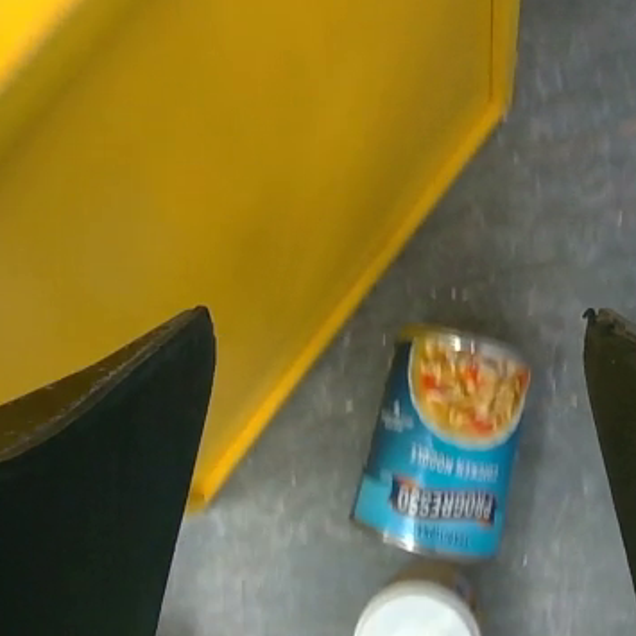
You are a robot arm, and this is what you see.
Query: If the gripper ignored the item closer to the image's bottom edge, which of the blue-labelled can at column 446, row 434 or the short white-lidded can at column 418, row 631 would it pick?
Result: the blue-labelled can
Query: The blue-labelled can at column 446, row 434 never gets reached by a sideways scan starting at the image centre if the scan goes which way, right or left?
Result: left
